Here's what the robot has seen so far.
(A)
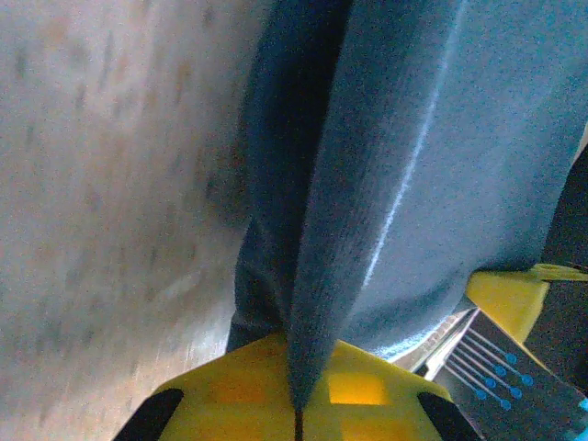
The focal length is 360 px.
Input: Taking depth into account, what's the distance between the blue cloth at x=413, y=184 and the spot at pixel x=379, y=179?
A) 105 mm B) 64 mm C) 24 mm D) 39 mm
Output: B) 64 mm
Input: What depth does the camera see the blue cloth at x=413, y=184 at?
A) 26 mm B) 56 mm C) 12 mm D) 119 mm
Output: D) 119 mm
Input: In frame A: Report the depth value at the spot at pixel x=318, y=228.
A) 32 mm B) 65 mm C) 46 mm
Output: B) 65 mm
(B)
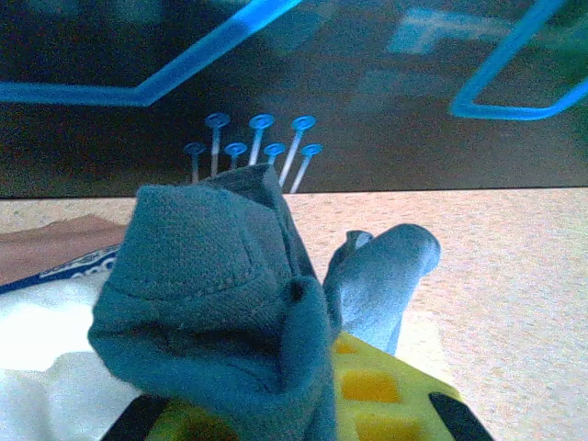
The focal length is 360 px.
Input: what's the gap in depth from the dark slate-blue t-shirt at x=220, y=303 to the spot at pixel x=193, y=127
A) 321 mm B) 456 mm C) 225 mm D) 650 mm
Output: C) 225 mm
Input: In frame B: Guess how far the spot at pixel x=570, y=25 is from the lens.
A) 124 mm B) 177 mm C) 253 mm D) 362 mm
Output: C) 253 mm
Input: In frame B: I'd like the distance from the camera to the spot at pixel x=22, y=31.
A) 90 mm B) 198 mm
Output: B) 198 mm
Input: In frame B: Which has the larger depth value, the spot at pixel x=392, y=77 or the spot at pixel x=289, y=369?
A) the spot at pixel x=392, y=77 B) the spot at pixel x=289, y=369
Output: A) the spot at pixel x=392, y=77
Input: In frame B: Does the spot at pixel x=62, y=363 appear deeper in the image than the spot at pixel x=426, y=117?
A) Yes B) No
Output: B) No
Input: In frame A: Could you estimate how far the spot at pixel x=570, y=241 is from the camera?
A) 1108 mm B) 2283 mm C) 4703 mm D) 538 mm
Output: D) 538 mm
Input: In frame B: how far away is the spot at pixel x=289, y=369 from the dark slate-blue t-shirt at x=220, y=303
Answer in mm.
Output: 18 mm.
